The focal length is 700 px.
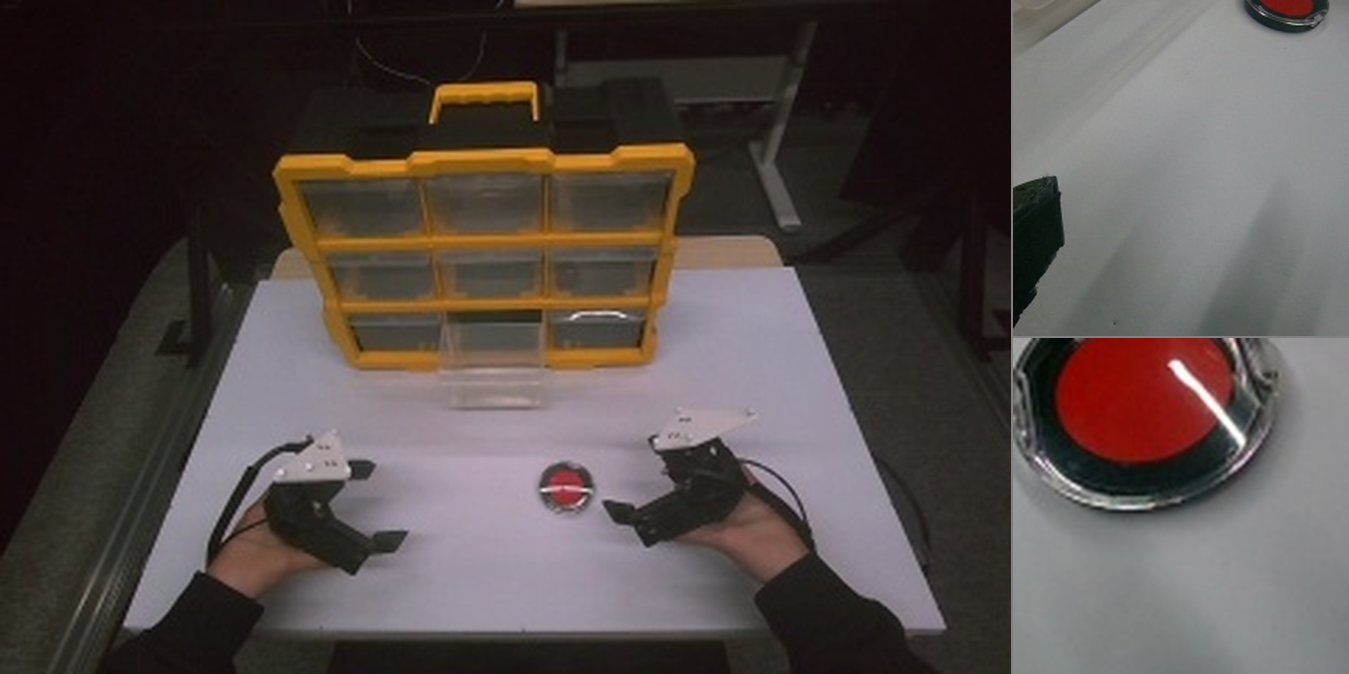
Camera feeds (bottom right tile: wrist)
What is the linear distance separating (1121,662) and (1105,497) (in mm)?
33

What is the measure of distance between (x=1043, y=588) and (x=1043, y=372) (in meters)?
0.050

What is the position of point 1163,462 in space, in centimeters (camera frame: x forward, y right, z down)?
(15.0, -0.4, -1.0)

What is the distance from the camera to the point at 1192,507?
0.153m

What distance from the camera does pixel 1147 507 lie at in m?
0.147

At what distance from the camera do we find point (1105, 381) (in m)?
0.160

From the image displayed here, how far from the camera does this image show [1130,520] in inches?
6.03

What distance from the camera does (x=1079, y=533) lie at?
0.503 ft

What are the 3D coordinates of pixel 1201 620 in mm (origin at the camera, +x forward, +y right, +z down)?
(142, 4, 22)

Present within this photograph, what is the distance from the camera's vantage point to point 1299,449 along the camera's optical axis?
0.156 meters

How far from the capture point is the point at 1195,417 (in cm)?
15.4

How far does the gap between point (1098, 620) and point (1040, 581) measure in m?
0.015

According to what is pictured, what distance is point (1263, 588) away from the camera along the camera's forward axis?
5.67 inches

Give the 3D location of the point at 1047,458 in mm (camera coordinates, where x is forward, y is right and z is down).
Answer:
(154, -29, -10)

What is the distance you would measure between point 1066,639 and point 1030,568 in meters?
0.018

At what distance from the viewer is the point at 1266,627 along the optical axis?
14.0 centimetres
